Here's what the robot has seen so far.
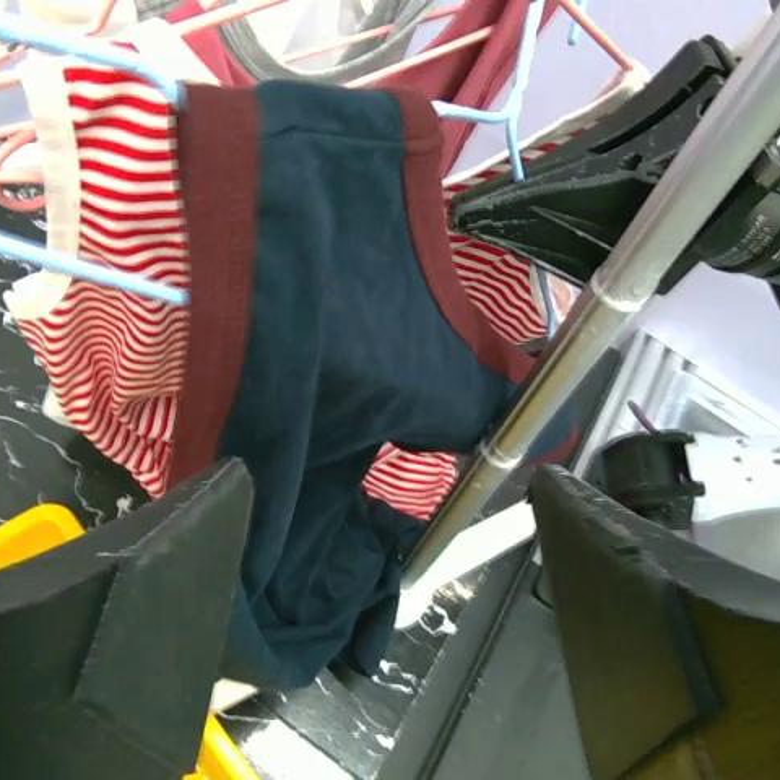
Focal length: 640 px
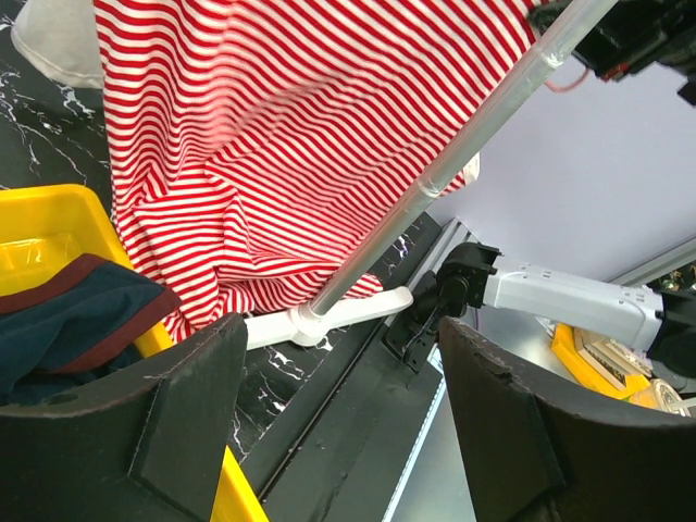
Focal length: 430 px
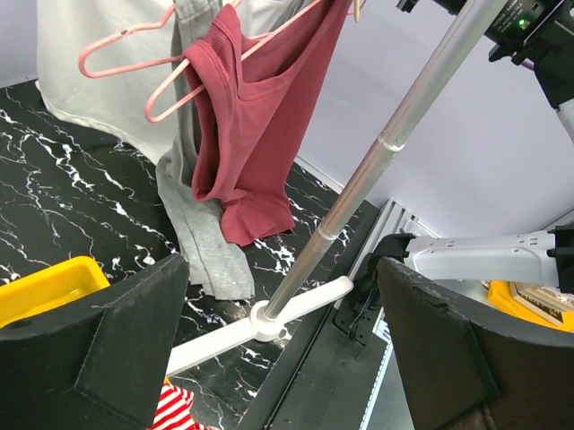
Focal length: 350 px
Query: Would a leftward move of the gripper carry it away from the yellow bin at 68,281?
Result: no
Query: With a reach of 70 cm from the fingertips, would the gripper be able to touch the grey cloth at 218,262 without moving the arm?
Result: yes
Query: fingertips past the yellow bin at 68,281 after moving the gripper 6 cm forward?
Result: no
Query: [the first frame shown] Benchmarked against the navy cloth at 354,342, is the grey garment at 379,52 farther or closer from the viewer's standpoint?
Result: farther
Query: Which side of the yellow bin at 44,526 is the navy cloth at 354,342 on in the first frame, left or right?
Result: right
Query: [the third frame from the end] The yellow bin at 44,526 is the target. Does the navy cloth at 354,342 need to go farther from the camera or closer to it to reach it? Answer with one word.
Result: farther
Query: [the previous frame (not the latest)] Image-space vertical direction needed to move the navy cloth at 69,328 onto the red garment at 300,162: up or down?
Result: up
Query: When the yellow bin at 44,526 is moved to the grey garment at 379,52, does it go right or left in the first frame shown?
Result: right
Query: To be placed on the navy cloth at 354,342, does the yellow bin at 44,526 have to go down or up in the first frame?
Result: up
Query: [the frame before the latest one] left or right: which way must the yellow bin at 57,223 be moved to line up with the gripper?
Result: right
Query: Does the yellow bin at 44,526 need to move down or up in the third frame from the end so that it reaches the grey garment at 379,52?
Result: up
